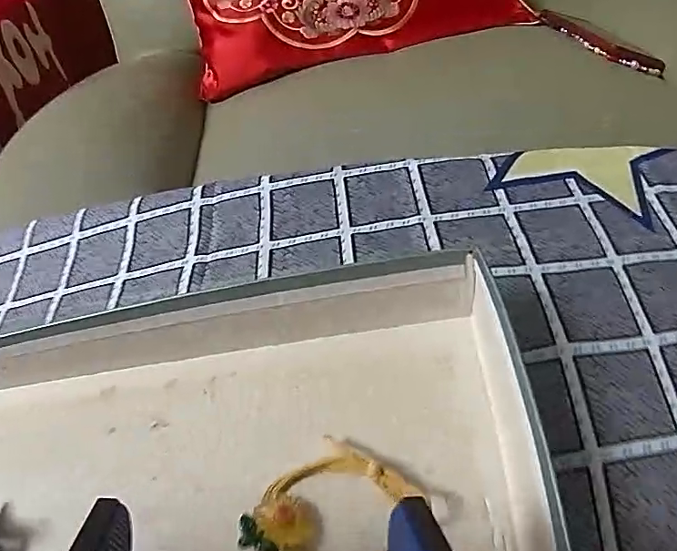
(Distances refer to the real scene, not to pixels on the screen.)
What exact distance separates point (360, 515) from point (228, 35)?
597 mm

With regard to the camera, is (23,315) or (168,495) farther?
(23,315)

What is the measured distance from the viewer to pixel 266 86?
24.17 inches

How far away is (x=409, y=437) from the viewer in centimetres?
18.3

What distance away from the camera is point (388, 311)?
0.21 metres

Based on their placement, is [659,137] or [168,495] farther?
[659,137]

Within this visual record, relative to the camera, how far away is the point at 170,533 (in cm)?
16.9

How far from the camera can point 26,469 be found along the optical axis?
0.20 m

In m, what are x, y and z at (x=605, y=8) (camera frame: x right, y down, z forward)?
(0.339, -0.342, 0.587)

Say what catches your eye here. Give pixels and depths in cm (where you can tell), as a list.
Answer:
- shallow cream tray (491, 369): 18.9 cm
- yellow cord bracelet (318, 533)

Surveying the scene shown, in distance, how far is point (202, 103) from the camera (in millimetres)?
653

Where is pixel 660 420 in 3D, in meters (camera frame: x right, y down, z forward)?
(0.118, 0.046, 0.173)

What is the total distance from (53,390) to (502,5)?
2.079ft

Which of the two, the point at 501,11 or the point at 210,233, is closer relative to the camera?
the point at 210,233

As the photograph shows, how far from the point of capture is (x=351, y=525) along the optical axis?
164mm

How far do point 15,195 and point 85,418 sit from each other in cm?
35.1

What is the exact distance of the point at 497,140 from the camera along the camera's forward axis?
0.45 meters

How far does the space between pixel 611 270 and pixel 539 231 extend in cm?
3.8
